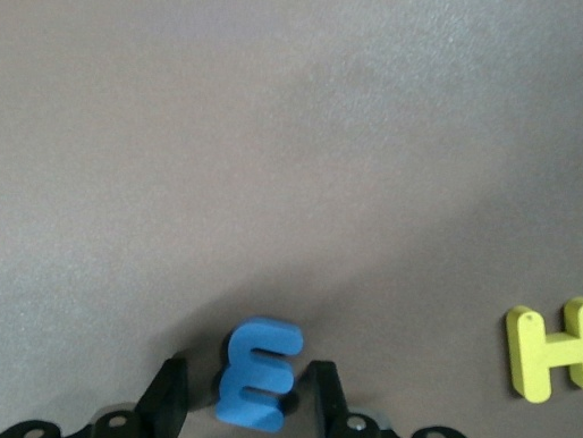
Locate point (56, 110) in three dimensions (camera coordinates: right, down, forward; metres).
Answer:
(-0.080, -0.037, 0.147)

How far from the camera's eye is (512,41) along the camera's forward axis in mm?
150

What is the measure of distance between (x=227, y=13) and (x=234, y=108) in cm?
3.1

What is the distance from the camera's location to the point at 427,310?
153mm

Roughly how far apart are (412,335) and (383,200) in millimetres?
48

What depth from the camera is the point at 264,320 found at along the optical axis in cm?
14.8

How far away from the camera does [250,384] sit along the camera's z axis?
0.146m

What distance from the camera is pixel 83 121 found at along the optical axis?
0.484 ft

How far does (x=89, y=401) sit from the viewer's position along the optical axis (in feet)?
0.499

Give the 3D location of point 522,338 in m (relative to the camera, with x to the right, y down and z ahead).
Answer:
(0.076, 0.040, 0.146)

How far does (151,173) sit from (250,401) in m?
0.084

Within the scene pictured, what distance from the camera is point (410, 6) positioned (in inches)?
5.83

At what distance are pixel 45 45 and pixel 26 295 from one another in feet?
0.282

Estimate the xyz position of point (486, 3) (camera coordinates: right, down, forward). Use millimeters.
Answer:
(64, -71, 149)

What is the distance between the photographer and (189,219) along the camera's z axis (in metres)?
0.150

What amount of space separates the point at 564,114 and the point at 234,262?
123 mm

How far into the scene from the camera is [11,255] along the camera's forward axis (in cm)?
14.9

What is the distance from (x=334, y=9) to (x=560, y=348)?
13.6 cm
